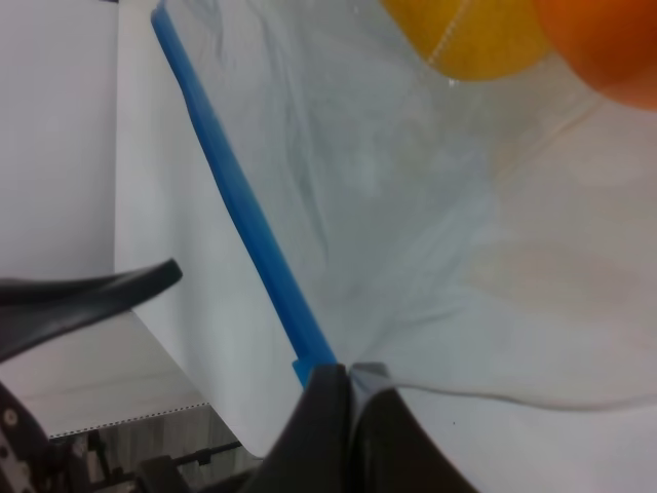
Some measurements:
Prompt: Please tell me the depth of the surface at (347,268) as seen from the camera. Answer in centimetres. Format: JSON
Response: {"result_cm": 36.3}

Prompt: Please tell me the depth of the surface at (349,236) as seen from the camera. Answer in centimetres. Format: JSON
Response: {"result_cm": 36.0}

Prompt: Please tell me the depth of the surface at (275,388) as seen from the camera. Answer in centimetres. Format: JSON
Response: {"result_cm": 43.9}

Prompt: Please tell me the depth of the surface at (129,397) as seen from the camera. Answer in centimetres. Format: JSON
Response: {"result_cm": 104.6}

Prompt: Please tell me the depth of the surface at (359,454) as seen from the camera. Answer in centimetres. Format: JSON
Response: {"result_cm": 9.8}

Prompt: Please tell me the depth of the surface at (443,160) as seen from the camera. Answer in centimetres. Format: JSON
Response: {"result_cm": 29.8}

